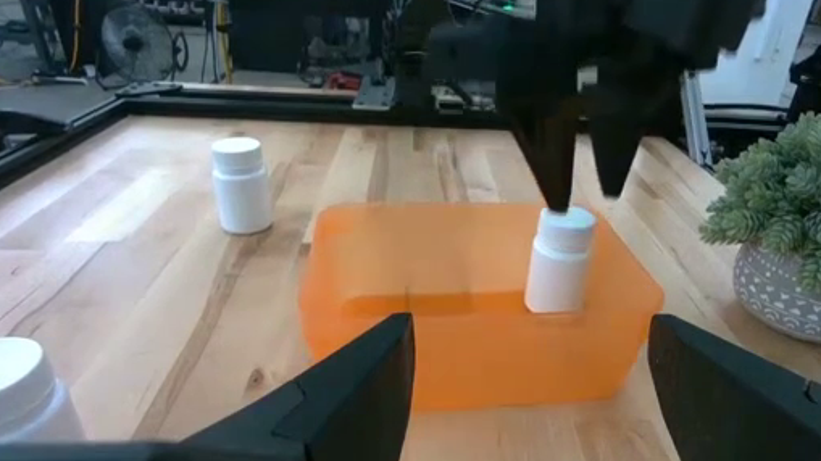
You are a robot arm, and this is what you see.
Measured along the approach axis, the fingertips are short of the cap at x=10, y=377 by 7 centimetres.
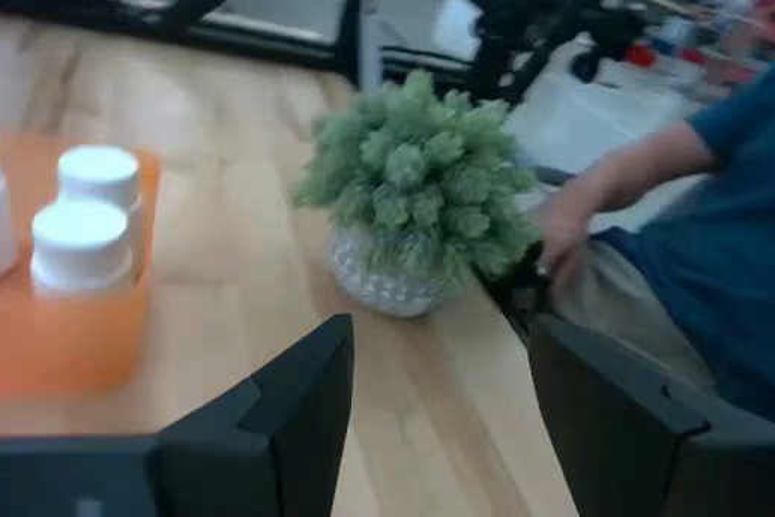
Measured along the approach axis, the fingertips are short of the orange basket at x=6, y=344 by 9 centimetres.
